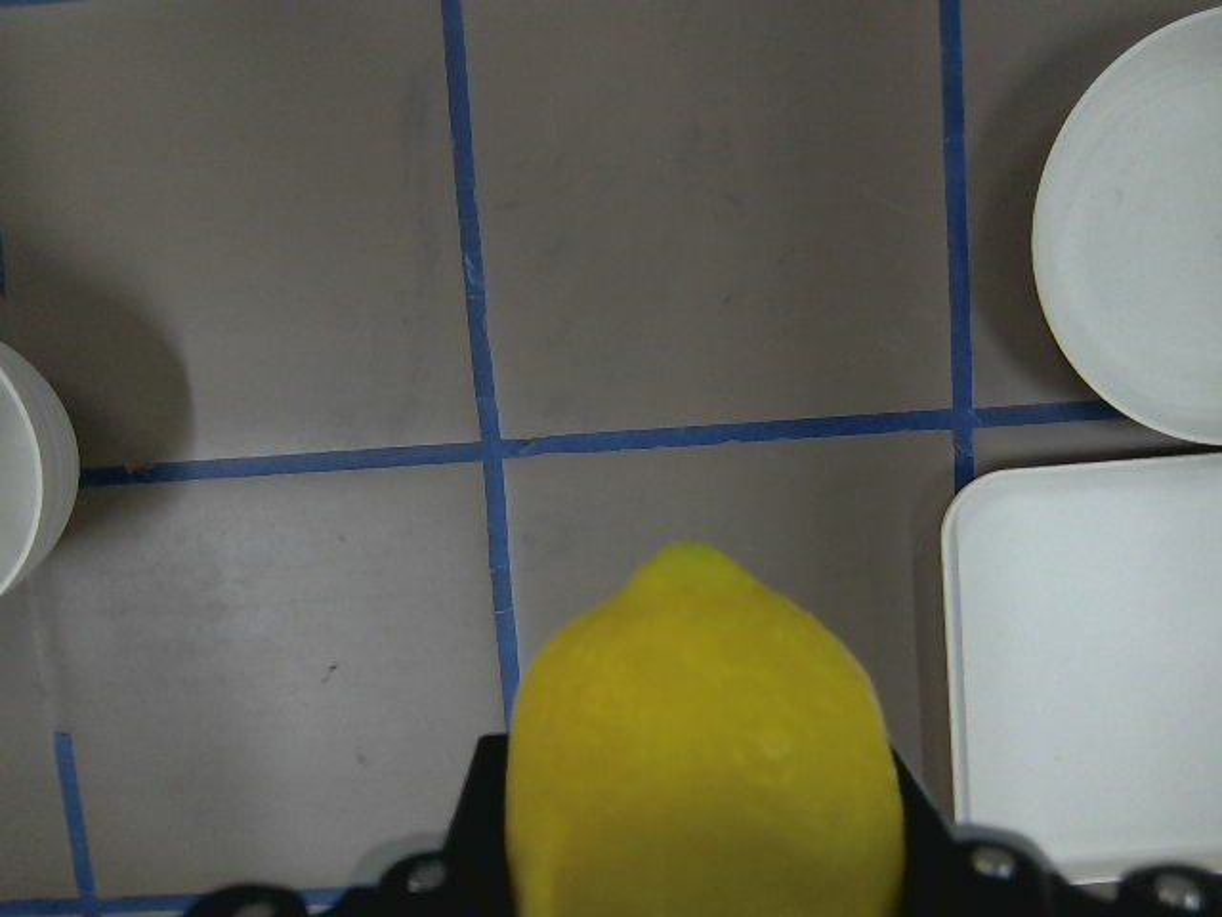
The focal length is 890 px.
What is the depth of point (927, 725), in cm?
46.4
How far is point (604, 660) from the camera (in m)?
0.129
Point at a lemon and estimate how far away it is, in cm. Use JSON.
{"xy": [701, 772], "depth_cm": 11.6}
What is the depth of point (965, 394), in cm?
44.3
